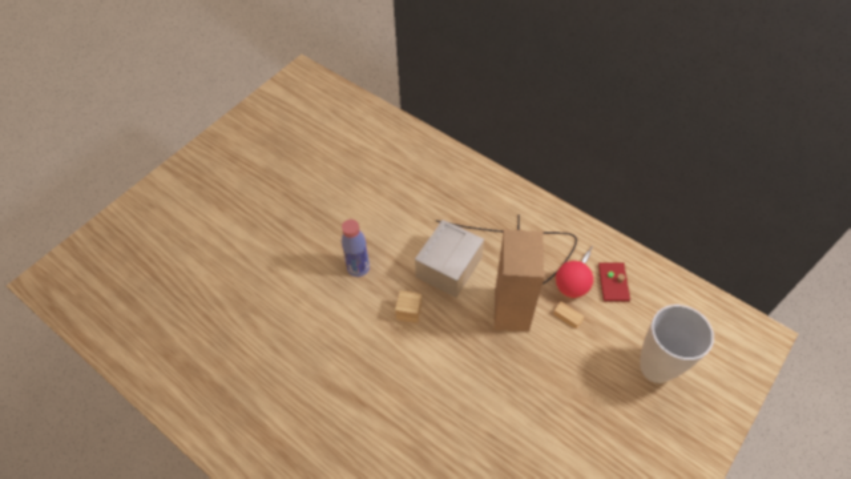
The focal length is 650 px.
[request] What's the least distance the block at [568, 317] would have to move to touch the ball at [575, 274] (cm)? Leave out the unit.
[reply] 1.4
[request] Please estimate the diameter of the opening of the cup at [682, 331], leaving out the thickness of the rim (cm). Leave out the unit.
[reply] 8.6
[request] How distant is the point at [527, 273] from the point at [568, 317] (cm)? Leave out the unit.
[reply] 20.2
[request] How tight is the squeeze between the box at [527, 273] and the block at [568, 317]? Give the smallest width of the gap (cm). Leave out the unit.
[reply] 4.3
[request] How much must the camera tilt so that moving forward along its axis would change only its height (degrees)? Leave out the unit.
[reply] 33
